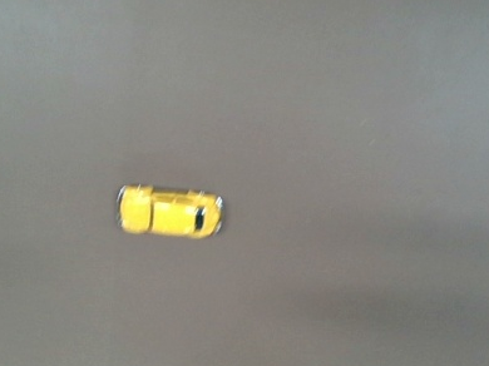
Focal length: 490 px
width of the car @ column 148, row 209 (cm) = 4.8
